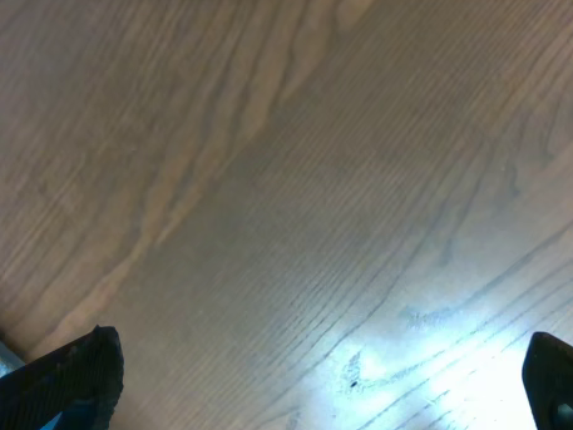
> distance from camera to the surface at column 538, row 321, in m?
About 0.311 metres
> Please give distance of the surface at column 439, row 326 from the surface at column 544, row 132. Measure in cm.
About 17.2 centimetres
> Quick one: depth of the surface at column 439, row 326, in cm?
About 32.3 centimetres
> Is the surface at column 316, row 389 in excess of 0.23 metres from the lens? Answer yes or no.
Yes
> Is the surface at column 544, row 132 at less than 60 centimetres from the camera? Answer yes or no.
Yes
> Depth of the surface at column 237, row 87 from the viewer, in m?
About 0.315 metres
